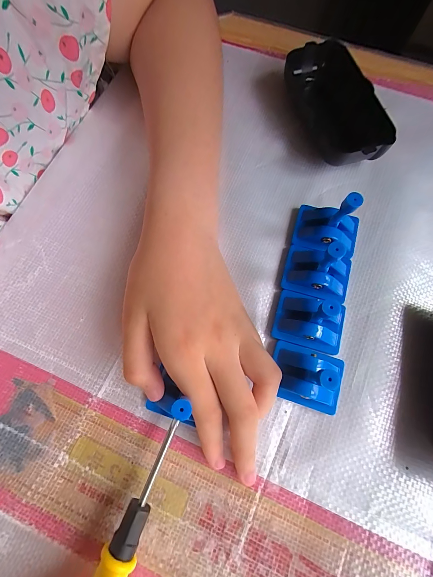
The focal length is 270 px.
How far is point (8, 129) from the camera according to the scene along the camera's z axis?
182 millimetres

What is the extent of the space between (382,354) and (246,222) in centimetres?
13.0

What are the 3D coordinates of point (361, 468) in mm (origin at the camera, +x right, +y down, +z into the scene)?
(85, 106, 157)

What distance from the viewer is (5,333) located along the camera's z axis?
180 mm

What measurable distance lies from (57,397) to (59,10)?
0.24m

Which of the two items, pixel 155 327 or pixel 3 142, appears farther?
pixel 3 142

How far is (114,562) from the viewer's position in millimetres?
128

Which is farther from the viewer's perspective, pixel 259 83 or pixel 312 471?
pixel 259 83

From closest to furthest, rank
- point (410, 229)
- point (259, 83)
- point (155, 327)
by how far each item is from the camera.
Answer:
point (155, 327) → point (410, 229) → point (259, 83)

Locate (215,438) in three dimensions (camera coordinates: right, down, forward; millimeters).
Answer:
(0, 81, 145)

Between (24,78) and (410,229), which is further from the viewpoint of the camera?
(410,229)

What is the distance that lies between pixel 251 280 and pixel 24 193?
7.63 inches

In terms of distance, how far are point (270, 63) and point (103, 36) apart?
152 mm

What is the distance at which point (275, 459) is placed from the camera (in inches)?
6.32

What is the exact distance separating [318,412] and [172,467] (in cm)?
9.5

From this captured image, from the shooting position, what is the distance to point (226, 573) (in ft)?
0.47

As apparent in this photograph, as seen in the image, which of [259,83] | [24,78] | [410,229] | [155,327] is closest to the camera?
[155,327]

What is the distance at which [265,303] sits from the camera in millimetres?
187

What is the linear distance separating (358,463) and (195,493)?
97mm

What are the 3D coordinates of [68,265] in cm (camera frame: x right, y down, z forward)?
(-10.8, -1.7, 19.6)

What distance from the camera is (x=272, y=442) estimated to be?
0.534 feet

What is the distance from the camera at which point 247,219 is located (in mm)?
205

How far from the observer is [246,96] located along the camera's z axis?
0.24 metres
